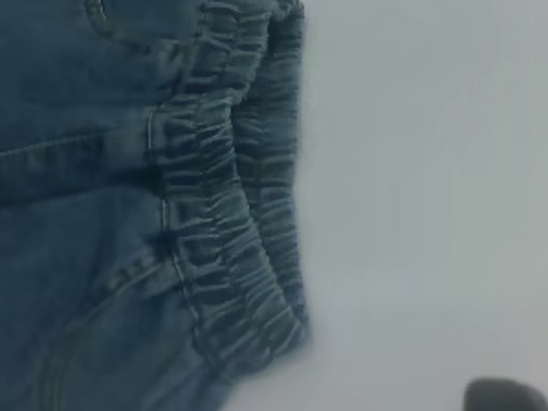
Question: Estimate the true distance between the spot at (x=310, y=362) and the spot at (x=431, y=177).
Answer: 11.4 centimeters

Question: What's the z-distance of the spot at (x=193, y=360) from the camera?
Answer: 49.1 centimeters

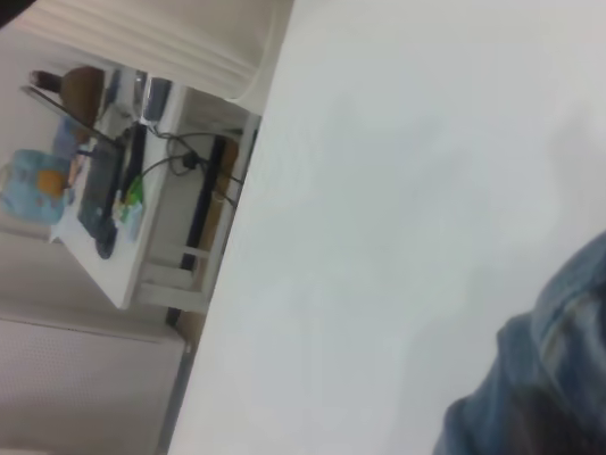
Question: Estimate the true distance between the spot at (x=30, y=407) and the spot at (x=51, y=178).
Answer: 94.4 centimeters

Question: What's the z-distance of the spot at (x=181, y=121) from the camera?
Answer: 160.9 centimeters

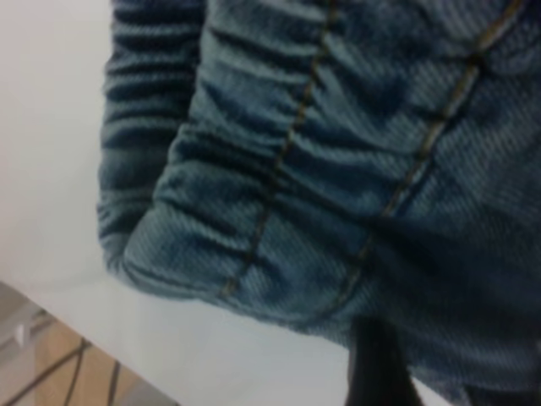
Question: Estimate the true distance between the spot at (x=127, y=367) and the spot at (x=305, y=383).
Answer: 10.2 centimeters

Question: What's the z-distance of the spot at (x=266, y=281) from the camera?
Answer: 12.3 centimeters

